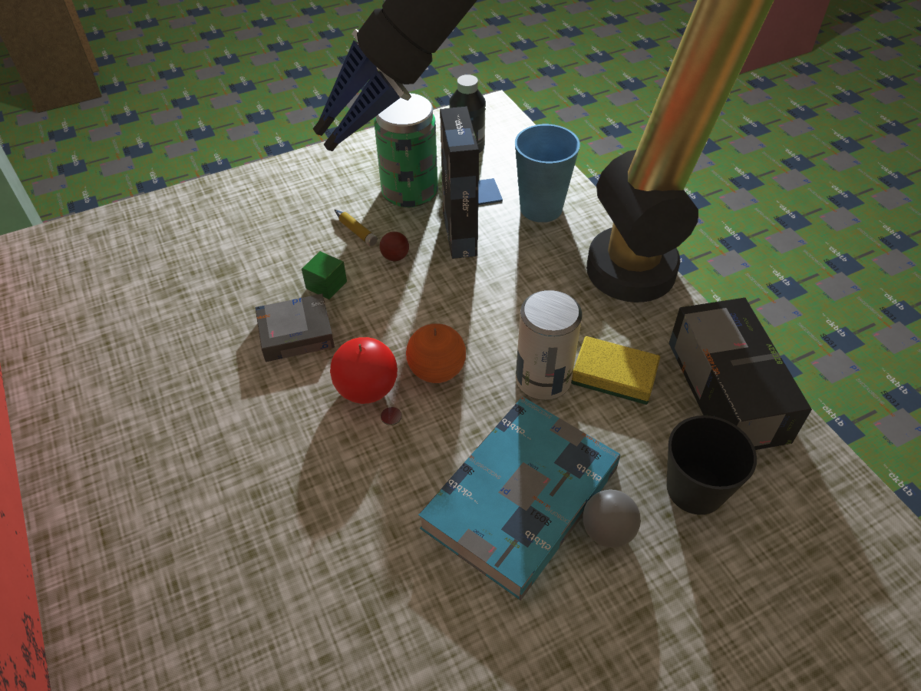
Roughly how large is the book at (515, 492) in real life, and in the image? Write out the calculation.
Physical span ≈ 18.6 cm
Endpoints: (466, 561), (567, 423)
Span in the image = √((567 − 466)² + (561 − 423)²) = 171 px
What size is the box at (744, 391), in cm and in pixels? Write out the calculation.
Physical span ≈ 18.3 cm
Endpoints: (693, 304), (777, 446)
Span in the image = √((777 − 693)² + (446 − 304)²) = 165 px
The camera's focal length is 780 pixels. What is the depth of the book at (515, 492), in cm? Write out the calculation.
Distance from the camera = focal length × physical span / span in the image = 780 × 18.6 / 171 = 84.8 cm
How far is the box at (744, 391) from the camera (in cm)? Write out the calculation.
Distance from the camera = focal length × physical span / span in the image = 780 × 18.3 / 165 = 86.5 cm
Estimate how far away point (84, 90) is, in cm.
252.3
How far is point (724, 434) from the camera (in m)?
0.804
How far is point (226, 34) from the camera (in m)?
2.820
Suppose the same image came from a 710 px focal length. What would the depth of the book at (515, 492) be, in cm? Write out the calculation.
Distance from the camera = focal length × physical span / span in the image = 710 × 18.6 / 171 = 77.2 cm
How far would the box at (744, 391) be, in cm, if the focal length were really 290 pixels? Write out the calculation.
Distance from the camera = focal length × physical span / span in the image = 290 × 18.3 / 165 = 32.2 cm
